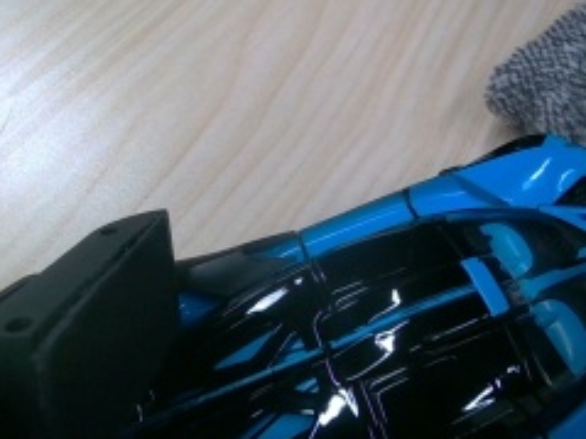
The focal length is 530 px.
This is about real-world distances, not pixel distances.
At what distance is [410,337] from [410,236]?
23mm

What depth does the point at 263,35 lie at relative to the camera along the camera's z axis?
7.61 inches

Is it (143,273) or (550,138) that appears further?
(550,138)

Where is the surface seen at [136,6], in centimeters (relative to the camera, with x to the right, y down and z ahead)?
(-6.0, -8.3, 21.1)

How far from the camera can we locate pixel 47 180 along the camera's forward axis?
0.543ft

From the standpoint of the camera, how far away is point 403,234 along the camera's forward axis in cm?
10.5

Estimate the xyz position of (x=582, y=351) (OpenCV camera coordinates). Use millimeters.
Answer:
(51, 24, 90)

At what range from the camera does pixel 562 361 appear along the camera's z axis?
8.8cm

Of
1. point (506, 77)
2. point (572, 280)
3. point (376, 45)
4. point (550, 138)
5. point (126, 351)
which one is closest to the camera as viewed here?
point (126, 351)

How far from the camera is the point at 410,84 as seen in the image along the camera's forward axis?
0.171 m

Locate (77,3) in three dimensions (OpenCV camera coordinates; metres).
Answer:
(-0.084, -0.085, 0.216)

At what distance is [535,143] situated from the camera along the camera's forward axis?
12.0cm

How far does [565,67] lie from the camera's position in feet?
0.443

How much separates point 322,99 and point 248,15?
5.4 cm

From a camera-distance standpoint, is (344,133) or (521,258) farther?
(344,133)

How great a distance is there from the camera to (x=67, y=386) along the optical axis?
0.066 metres

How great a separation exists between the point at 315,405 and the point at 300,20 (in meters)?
0.150

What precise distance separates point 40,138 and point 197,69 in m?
0.054

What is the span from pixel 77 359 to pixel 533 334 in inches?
2.81

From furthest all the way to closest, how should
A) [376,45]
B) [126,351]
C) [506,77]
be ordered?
[376,45], [506,77], [126,351]

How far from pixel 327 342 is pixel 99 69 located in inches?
5.65

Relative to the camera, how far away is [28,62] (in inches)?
7.81

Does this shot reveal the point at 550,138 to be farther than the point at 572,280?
Yes
